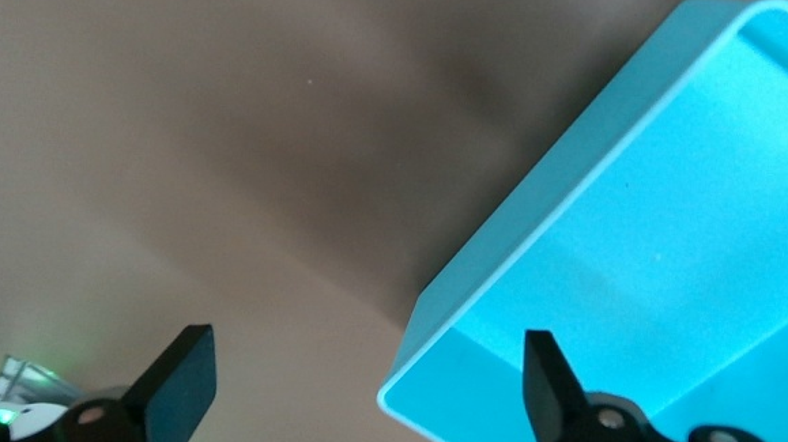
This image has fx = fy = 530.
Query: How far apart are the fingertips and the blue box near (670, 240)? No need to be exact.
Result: 11 inches
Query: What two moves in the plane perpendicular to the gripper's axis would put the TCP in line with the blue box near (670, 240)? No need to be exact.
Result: 8 inches to the right, 1 inch down
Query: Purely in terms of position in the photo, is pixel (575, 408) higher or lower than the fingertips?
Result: lower
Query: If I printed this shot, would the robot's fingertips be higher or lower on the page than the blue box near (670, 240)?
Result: lower
